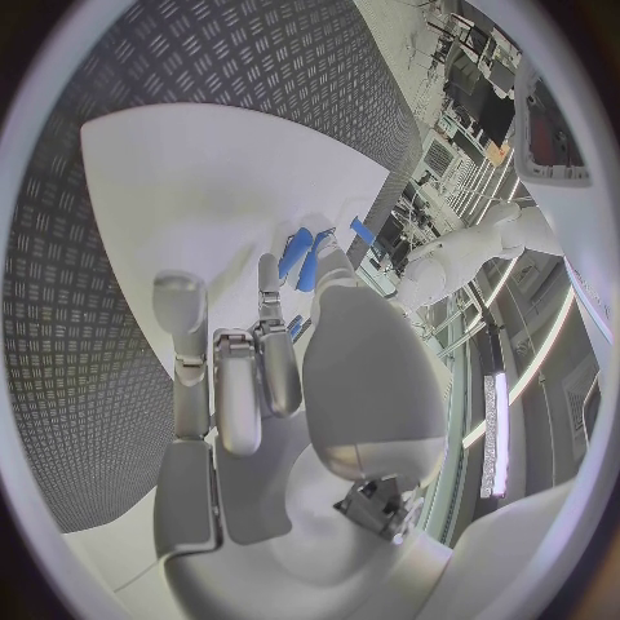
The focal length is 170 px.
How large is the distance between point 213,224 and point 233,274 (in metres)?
0.043

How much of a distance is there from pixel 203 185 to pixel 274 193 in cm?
5.1

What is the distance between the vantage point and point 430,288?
31.3 centimetres

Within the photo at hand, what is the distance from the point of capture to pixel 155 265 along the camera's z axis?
0.222 feet

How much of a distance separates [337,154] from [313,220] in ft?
0.185

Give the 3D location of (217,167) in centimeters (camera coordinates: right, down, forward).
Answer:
(-4.1, -5.4, 6.6)

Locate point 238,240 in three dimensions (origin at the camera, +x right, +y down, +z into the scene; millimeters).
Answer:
(-44, -37, 108)

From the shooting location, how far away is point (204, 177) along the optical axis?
65 millimetres

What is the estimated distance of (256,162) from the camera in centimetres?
8.1

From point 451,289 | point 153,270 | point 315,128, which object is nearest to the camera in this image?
point 153,270

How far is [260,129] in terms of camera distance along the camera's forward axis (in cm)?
6.9

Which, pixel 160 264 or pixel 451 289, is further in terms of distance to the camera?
pixel 451 289

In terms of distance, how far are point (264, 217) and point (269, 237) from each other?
0.060 feet

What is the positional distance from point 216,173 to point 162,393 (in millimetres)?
171

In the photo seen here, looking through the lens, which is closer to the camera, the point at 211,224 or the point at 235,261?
the point at 211,224

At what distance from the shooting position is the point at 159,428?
0.524ft

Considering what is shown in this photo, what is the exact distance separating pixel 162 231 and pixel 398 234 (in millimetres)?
1928

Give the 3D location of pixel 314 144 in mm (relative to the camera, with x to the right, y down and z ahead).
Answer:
(7, -94, 102)

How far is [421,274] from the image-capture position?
31.9cm

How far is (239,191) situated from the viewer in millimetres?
85

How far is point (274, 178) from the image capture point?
9.8 cm

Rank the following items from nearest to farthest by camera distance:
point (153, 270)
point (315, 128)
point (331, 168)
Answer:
1. point (153, 270)
2. point (315, 128)
3. point (331, 168)

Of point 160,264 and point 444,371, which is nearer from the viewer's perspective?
point 160,264
